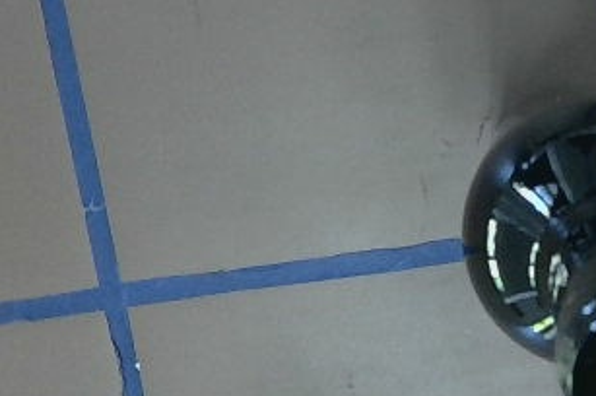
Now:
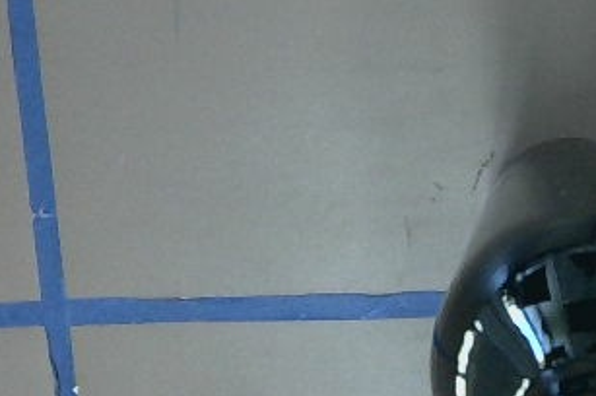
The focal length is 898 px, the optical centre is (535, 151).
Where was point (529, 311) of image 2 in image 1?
[537, 189]
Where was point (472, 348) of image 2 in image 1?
[496, 233]
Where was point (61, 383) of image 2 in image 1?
[123, 361]
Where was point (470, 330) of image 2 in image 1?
[491, 219]
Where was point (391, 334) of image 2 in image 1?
[418, 282]
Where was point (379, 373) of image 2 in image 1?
[411, 319]
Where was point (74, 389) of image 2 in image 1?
[136, 365]
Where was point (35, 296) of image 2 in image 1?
[93, 283]
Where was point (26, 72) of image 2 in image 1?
[66, 81]
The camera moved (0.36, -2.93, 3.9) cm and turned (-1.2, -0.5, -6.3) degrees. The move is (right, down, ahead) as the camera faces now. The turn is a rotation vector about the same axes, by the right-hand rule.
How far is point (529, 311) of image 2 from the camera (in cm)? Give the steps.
In image 1: (537, 189)
Lens distortion: small
Corrected for the turn = (537, 189) rotated by (1.2, 0.5, 6.3) degrees = (542, 171)
Shift in y = 171 − 311 = -140 px
Pixels from centre = 171 − 151 = 20 px
Depth = (focal length × move down − pixels from centre × move ahead) / shift = (898 × (-2.93) − 20 × 3.9) / (-140) = (-2631.14 − 78) / (-140) = -2709.14 / (-140) = 19.4 cm
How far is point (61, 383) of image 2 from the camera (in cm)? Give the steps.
In image 1: (123, 361)
Lens distortion: small
Corrected for the turn = (123, 361) rotated by (1.2, 0.5, 6.3) degrees = (115, 295)
Shift in y = 295 − 383 = -88 px
Pixels from centre = 295 − 151 = 144 px
Depth = (focal length × move down − pixels from centre × move ahead) / shift = (898 × (-2.93) − 144 × 3.9) / (-88) = (-2631.14 − 561.6) / (-88) = -3192.74 / (-88) = 36.3 cm
